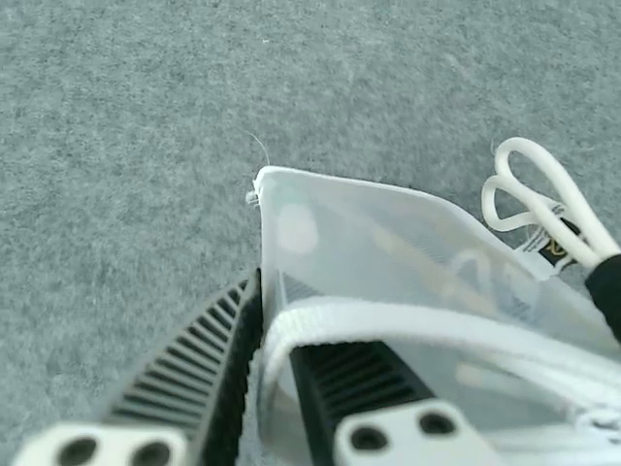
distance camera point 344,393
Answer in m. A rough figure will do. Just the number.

0.09

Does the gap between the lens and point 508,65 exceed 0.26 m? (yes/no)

yes

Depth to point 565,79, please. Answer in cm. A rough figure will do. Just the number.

40

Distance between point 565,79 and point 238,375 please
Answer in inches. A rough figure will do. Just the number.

17

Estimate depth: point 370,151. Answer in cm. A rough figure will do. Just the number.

35

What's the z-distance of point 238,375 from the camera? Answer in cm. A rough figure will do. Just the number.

10

